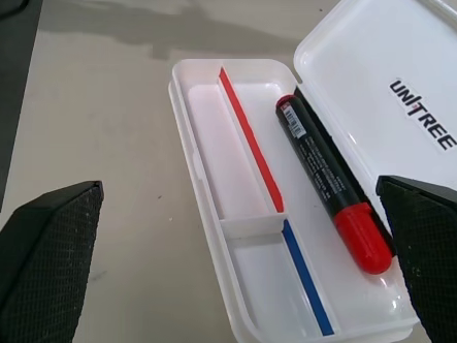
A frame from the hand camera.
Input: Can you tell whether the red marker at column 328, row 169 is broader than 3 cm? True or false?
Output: false
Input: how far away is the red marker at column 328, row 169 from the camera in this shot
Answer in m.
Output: 0.23 m
